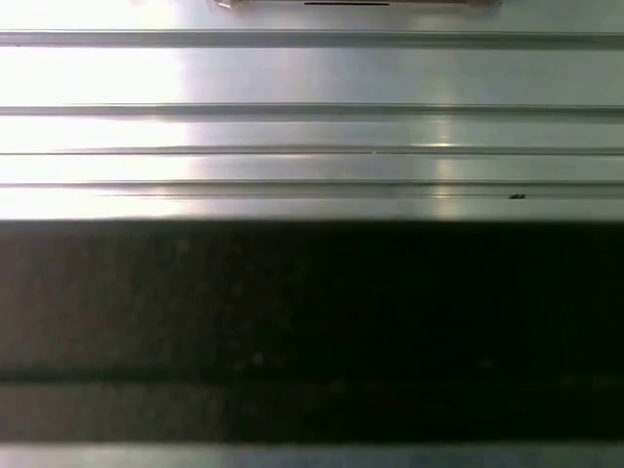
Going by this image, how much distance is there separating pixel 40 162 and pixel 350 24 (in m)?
0.18

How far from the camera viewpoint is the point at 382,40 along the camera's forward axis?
200 mm

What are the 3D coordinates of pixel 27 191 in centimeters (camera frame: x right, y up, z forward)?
(-14.7, 2.4, 19.9)

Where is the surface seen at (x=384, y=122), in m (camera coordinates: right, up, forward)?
(0.039, 0.060, 0.199)

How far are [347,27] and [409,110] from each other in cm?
5.4

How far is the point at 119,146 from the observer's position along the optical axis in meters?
0.20

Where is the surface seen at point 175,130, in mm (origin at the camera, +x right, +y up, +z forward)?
(-69, 56, 198)

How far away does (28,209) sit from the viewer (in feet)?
0.64

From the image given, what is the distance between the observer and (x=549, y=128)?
201 mm

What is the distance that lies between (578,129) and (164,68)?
0.22 metres

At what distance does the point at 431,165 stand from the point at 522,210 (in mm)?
51

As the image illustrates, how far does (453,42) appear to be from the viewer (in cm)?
20.0

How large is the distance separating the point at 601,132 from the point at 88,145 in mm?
268

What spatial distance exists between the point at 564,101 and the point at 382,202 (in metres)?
0.11

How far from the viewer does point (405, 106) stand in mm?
199

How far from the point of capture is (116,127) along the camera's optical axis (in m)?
0.20

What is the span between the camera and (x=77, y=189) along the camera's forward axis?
0.20 meters

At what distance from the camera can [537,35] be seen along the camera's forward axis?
0.20m
